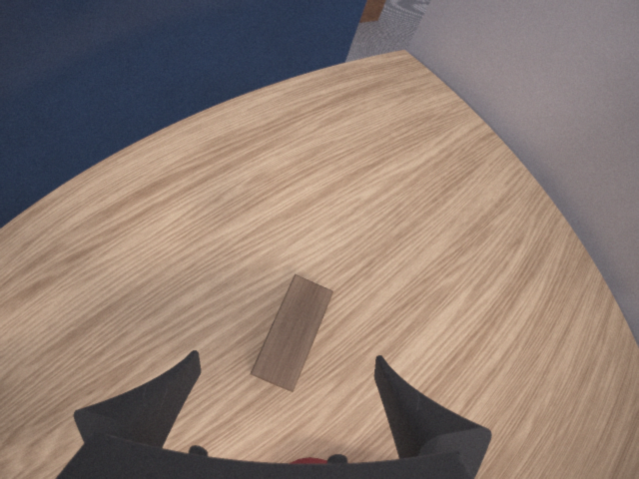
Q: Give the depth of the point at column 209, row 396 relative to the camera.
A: 0.20 metres
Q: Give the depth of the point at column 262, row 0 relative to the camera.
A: 0.34 metres
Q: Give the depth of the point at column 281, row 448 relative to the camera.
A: 0.20 metres
